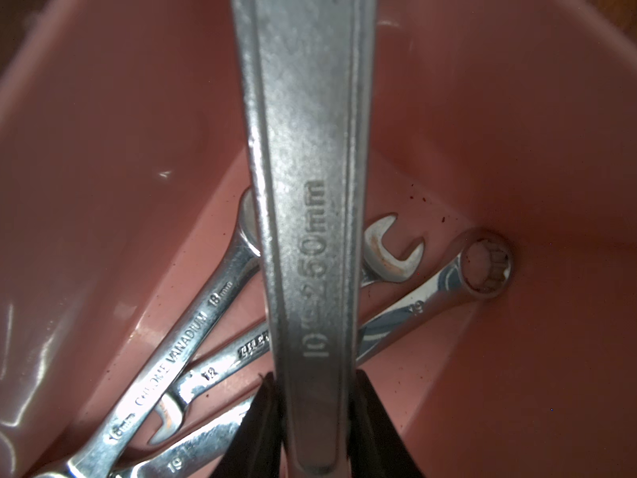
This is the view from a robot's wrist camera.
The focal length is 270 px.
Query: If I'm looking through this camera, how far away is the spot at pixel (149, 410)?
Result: about 12.0cm
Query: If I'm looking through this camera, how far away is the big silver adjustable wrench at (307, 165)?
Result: about 5.0cm
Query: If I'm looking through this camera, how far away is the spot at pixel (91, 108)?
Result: about 5.8cm
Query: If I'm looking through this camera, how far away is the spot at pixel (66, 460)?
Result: about 11.7cm
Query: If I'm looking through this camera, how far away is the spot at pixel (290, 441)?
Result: about 7.4cm
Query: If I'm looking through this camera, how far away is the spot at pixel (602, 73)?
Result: about 5.2cm
